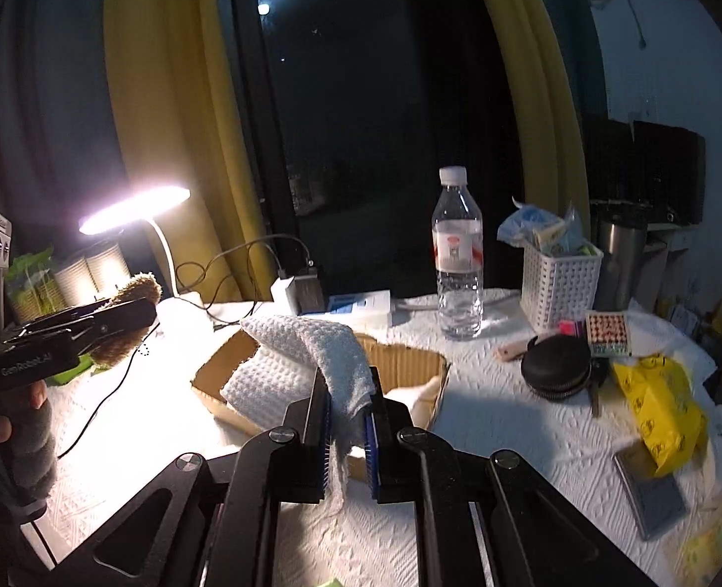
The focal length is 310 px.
The table seen at (498, 418) is how far from the camera?
roughly 27.7 cm
